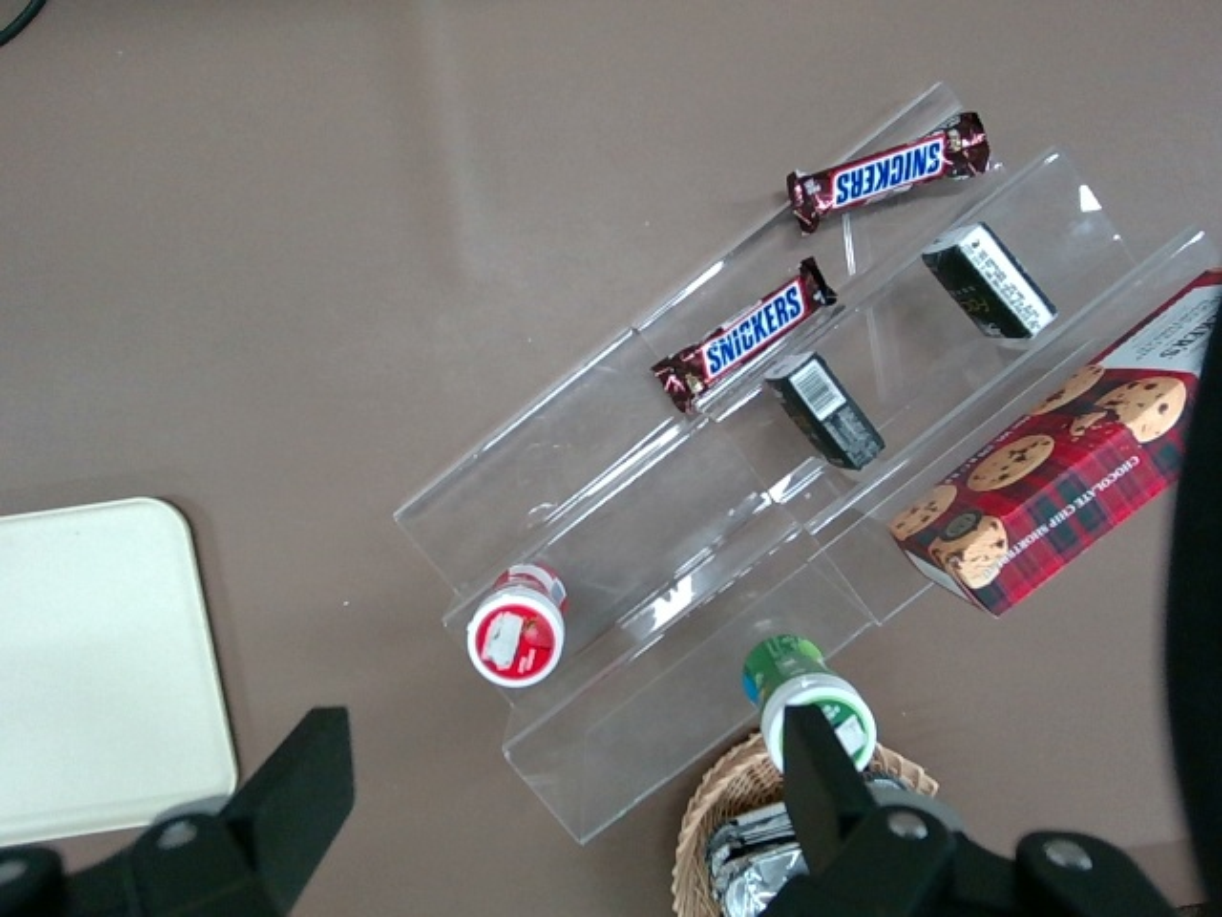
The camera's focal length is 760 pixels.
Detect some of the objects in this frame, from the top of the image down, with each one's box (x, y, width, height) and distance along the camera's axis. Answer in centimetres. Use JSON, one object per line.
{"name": "chocolate bar", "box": [787, 113, 202, 120], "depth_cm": 51.3}
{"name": "clear plastic tray", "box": [397, 151, 819, 691], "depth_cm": 59.0}
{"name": "chocolate bar", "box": [922, 224, 134, 114], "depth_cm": 42.5}
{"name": "chocolate bar", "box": [651, 258, 185, 155], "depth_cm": 50.0}
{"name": "red cookie box", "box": [890, 269, 332, 346], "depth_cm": 37.1}
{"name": "chocolate bar", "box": [766, 353, 118, 117], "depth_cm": 43.3}
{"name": "wicker basket", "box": [672, 732, 266, 185], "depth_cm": 60.0}
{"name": "silver wrapped snack", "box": [720, 841, 88, 76], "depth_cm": 53.7}

